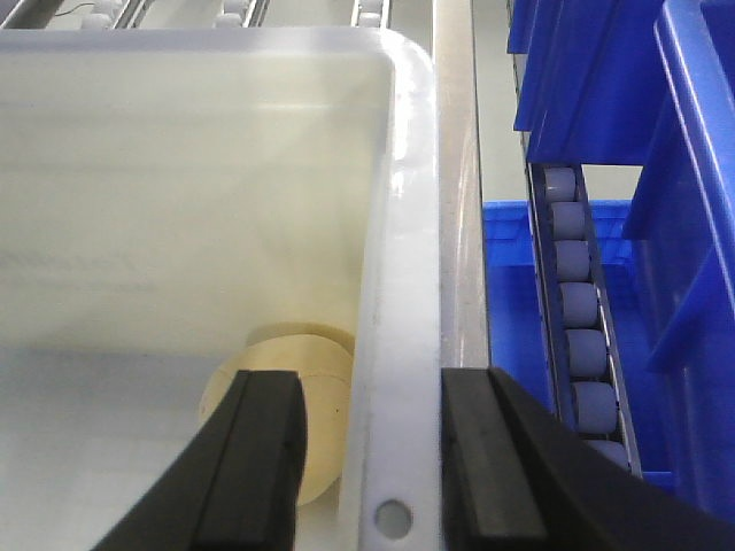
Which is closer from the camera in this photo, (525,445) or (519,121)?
(525,445)

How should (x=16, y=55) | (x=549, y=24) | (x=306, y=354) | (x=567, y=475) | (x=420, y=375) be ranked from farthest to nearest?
(x=549, y=24), (x=306, y=354), (x=16, y=55), (x=420, y=375), (x=567, y=475)

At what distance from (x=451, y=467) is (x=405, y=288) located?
0.149 feet

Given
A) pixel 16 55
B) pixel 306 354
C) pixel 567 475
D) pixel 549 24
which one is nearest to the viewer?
pixel 567 475

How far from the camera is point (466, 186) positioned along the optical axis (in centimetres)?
36.0

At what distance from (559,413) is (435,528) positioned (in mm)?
304

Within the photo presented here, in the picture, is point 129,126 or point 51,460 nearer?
point 129,126

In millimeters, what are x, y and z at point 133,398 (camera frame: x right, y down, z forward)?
(-145, 88, 357)

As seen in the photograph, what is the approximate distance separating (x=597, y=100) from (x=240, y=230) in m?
0.30

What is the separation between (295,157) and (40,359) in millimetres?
276

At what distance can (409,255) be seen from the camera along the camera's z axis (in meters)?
0.14

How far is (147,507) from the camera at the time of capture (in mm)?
74

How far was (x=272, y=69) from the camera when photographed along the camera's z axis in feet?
0.62

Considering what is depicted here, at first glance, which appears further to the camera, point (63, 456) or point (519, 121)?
point (519, 121)

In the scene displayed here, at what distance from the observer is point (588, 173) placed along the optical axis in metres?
0.49

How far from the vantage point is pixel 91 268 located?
0.939ft

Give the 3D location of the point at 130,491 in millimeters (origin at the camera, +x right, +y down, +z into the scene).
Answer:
(-137, 136, 333)

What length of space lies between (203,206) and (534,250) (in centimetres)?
30.6

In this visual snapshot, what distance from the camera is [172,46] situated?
0.20m

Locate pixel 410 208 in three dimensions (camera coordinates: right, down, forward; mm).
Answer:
(11, -13, 147)

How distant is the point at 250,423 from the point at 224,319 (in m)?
0.23

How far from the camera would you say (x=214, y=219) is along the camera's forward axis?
0.24 meters

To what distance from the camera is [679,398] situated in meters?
0.32
